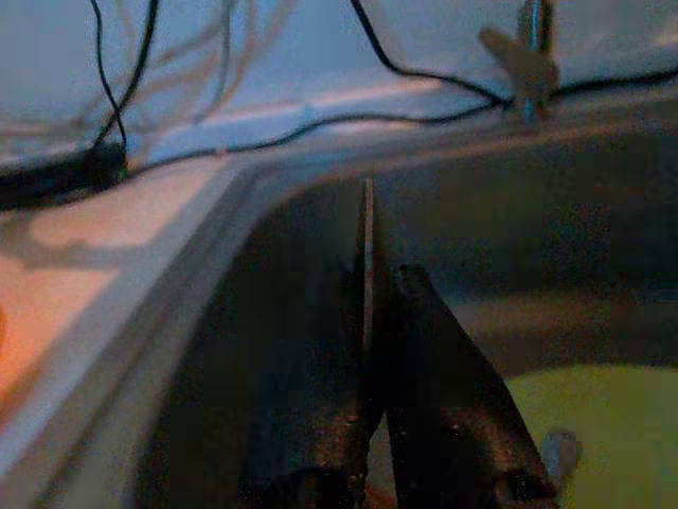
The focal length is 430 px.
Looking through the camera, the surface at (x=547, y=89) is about 311 millimetres away.
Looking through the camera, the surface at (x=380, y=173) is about 313 millimetres away.
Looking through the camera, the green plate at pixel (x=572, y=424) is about 259 millimetres away.
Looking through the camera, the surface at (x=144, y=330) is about 180 millimetres away.
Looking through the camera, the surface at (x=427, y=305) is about 76 millimetres away.
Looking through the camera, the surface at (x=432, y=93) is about 372 millimetres away.
